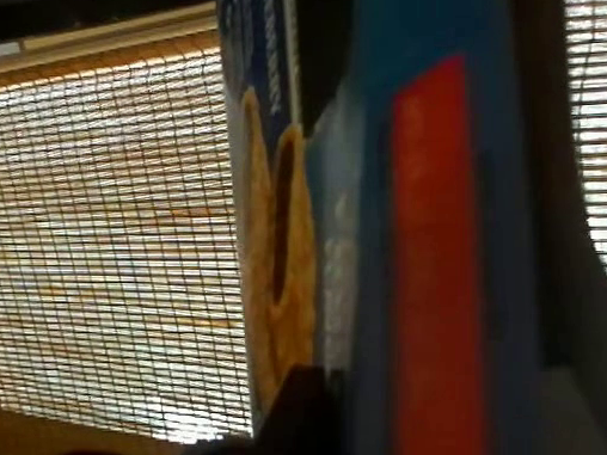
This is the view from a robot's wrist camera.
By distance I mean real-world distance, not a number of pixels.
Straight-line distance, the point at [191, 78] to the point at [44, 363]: 2.6 feet.
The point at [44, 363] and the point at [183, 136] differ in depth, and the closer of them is the point at [183, 136].
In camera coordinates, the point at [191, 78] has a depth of 5.3 feet.
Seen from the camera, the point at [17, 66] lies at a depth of 5.9 feet.
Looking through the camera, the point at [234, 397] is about 5.7 feet away.
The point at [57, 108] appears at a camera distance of 5.8 feet.
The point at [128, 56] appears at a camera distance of 5.4 feet.
